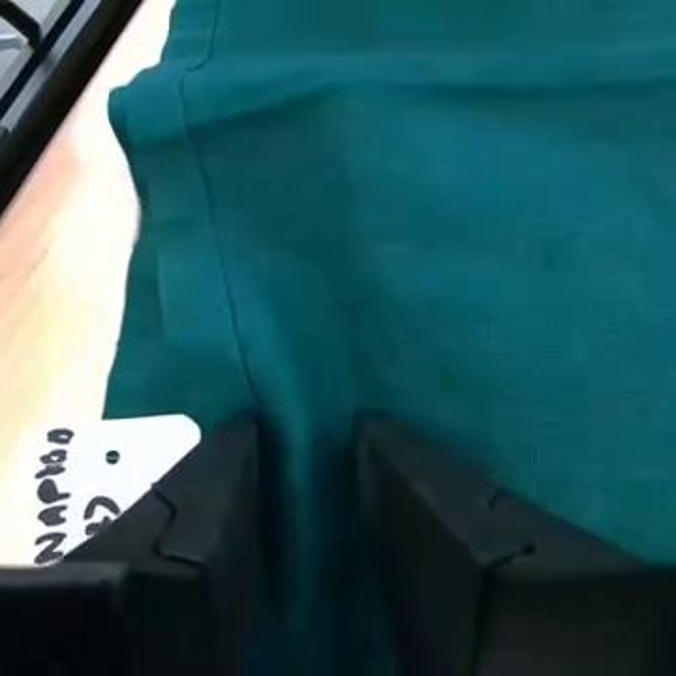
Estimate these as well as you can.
With the gripper as reference, the teal towel at pixel (x=504, y=199) sits to the right.
Along the tool axis, the teal towel at pixel (x=504, y=199) sits beyond the tool tip by 1.8 cm.
In the gripper's frame, the teal towel at pixel (x=504, y=199) sits relative to its pointing line, up or down, at 4.0 cm up.
